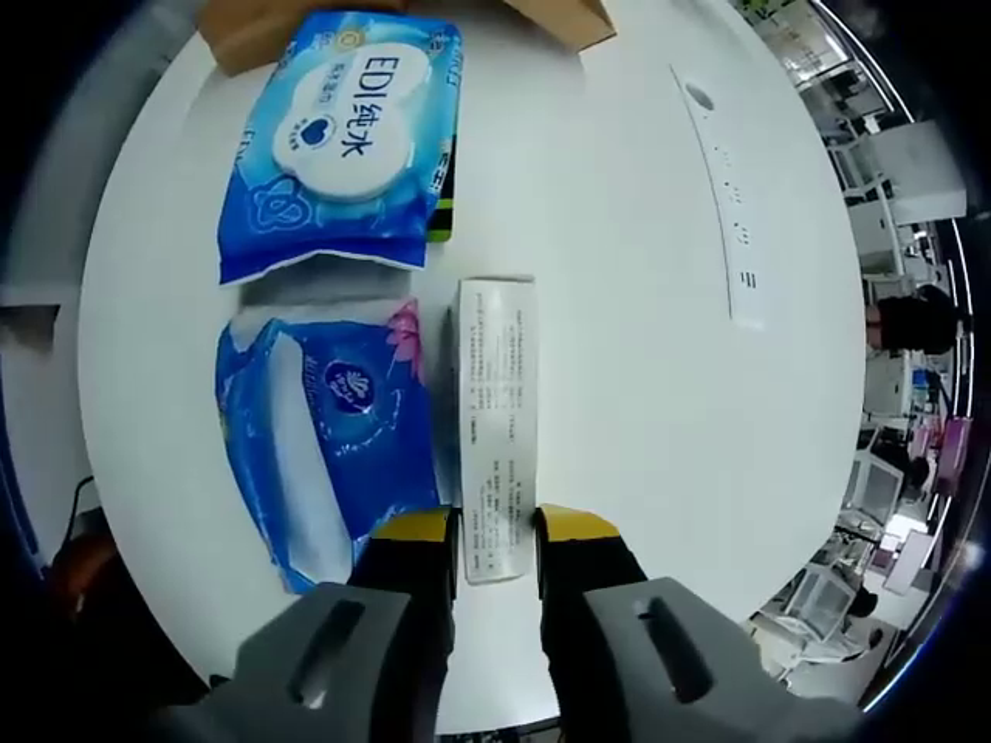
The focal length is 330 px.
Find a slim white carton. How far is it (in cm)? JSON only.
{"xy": [496, 426], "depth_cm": 11.0}
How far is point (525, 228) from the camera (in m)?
0.170
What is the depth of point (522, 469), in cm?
11.3
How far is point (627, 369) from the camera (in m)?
0.187
